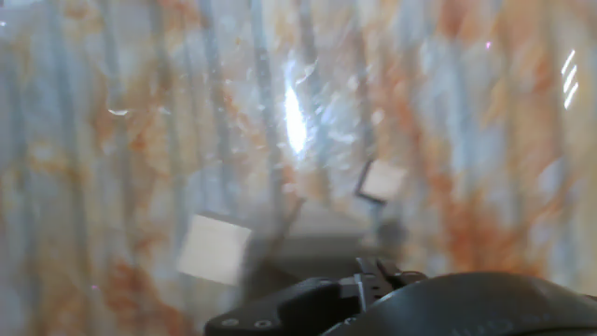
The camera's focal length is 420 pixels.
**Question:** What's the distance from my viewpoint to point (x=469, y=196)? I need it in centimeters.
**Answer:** Around 40.3 cm.

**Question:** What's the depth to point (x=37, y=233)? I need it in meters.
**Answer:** Around 0.385 m.

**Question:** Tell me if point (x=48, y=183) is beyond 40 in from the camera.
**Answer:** No.

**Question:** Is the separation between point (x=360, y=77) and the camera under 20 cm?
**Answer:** No.

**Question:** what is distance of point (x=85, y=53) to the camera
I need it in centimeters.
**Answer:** Around 38.5 cm.

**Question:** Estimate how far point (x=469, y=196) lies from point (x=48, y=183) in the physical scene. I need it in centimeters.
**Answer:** Around 39.1 cm.

